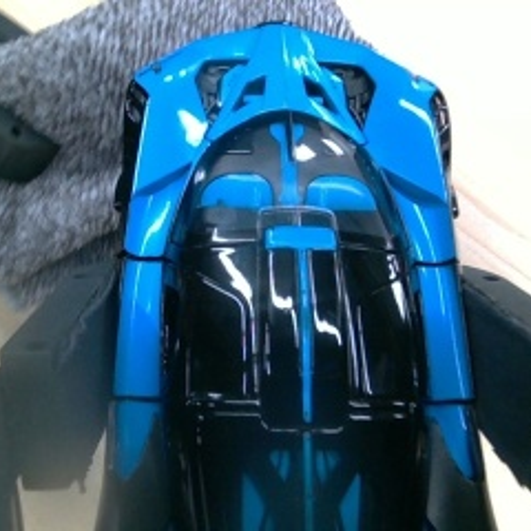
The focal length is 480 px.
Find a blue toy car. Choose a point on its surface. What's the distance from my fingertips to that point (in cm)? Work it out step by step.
Where the fingertips would meet: at (274, 292), depth ≈ 11.2 cm
Blue toy car: at (293, 381), depth ≈ 7.2 cm
Ahead = object depth - fingertip depth = 7.2 - 11.2 = -4.0 cm
Right of the fingertips ≈ 0.0 cm
Down from the fingertips ≈ 1.1 cm
Total distance = √(ahead² + right² + down²) = √((-4.0)² + 0.0² + 1.1²) = 4.1 cm
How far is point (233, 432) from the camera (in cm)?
7.2
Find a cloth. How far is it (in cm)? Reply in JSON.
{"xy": [23, 231], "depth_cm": 12.9}
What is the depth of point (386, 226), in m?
0.079
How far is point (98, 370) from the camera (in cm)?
7.3
